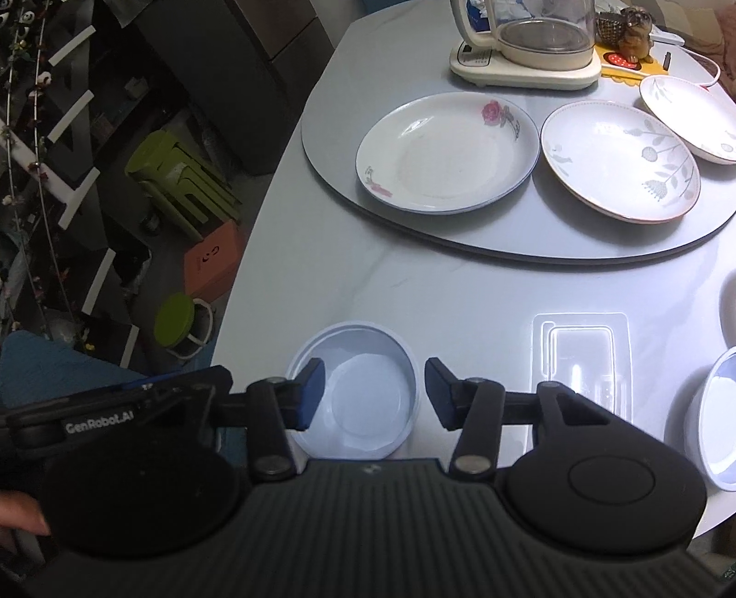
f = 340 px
point (563, 65) depth (from camera): 13 inches.
point (537, 312) depth (from camera): 11 inches.
point (244, 326) depth (from camera): 15 inches.
point (577, 37) depth (from camera): 12 inches.
point (201, 138) depth (from camera): 68 inches.
